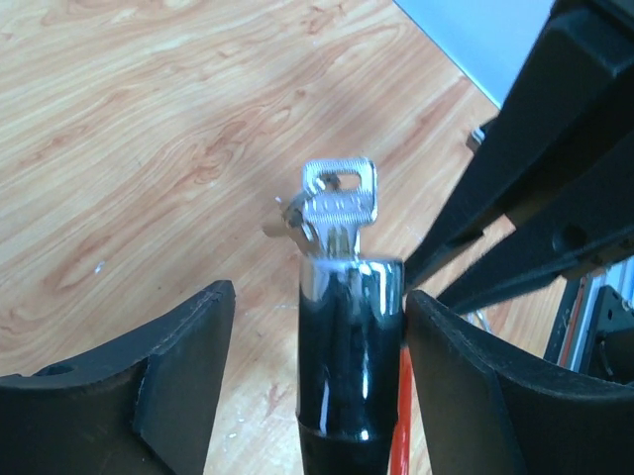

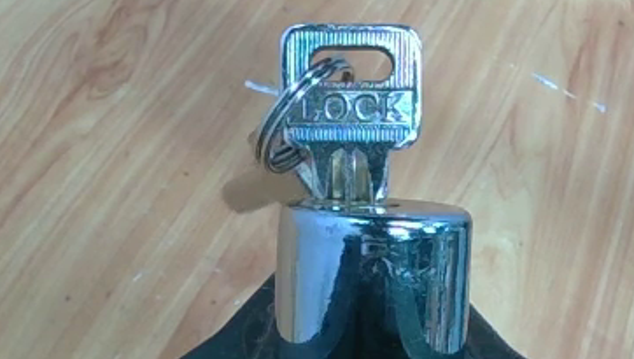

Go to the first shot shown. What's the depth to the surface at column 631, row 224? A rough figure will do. 11 cm
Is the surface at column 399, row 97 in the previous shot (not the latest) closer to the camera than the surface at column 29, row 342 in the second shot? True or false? false
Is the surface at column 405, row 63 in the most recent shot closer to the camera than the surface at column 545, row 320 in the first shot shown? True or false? true
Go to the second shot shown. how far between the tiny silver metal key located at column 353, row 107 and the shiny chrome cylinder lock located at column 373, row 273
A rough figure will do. 2 cm
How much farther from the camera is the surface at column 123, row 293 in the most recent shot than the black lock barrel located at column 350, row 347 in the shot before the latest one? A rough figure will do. 19 cm
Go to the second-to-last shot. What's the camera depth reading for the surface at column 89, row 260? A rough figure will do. 29 cm
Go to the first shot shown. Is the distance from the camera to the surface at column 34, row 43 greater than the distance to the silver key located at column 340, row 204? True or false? true
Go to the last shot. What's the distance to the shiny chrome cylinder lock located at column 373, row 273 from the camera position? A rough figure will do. 9 cm
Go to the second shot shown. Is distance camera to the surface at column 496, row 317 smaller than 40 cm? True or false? true
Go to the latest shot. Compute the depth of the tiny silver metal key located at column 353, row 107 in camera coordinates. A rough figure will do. 10 cm
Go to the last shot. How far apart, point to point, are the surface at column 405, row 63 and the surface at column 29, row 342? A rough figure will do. 23 cm
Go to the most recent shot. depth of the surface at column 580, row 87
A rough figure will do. 39 cm
